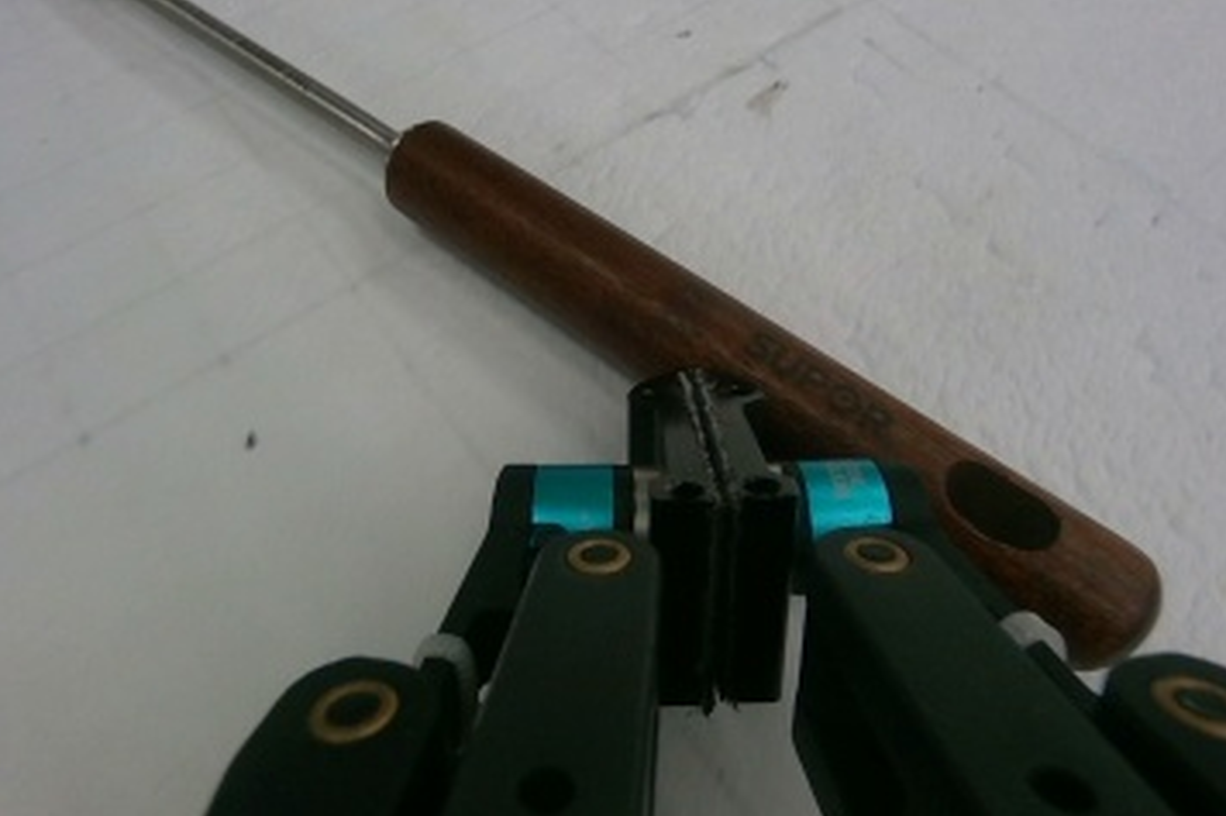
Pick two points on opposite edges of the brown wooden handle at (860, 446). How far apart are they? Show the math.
Real size ≈ 12.5 cm
Edges: (396, 143), (1149, 634)
Size in the image = √((1149 - 396)² + (634 - 143)²) = 899 px
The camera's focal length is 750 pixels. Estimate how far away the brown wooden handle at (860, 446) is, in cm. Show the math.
Depth = focal length × real size / size in the image = 750 × 12.5 / 899 = 10.4 cm
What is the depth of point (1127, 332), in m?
0.121
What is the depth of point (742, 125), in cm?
14.4
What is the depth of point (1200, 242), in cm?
12.9
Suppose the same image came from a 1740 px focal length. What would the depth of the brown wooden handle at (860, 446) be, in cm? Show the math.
Depth = focal length × real size / size in the image = 1740 × 12.5 / 899 = 24.2 cm
